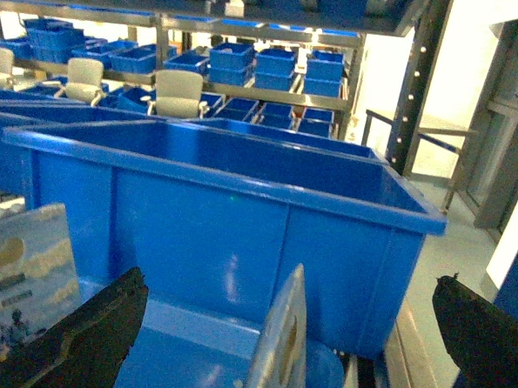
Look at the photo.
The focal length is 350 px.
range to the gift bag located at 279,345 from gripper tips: 8.4 centimeters
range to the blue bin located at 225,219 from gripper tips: 25.4 centimeters
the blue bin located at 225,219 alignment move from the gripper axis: left 4.6 centimeters, down 12.4 centimeters
